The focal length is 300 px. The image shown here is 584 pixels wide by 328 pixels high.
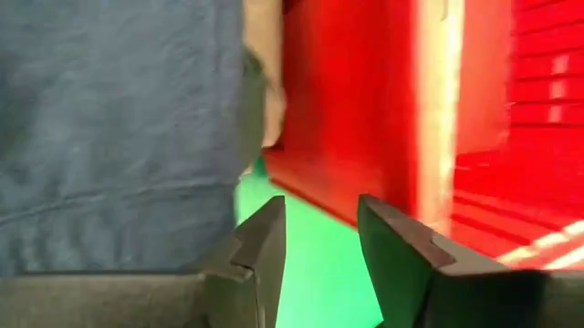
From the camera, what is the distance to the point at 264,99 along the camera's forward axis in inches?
7.48

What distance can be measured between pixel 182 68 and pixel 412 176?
0.109 m

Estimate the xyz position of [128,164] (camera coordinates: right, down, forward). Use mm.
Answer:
(-72, 0, 131)

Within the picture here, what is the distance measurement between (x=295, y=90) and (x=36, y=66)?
0.130m

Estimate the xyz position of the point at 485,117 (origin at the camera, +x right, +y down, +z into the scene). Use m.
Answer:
(0.292, -0.071, 0.434)

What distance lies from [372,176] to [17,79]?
0.147m

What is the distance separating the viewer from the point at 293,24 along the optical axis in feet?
0.617

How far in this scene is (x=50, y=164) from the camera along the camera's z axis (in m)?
0.124

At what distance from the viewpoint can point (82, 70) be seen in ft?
0.394

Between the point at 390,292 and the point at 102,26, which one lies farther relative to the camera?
the point at 102,26

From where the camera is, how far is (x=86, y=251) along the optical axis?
13.1cm

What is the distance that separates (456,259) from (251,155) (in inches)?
5.57

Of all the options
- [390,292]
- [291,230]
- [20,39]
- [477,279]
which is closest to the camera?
[477,279]

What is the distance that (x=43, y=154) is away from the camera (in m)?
0.122

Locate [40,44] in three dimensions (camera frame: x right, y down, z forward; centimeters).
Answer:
(-9.7, -4.7, 11.4)

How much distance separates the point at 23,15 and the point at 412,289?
0.526 feet

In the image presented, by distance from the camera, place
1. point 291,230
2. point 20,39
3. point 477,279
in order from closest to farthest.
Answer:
point 477,279 < point 20,39 < point 291,230

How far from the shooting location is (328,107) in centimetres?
15.5

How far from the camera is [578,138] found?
1.251 feet

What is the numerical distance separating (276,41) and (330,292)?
0.298 m

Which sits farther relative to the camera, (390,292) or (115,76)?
(115,76)

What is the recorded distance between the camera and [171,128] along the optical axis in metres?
0.136
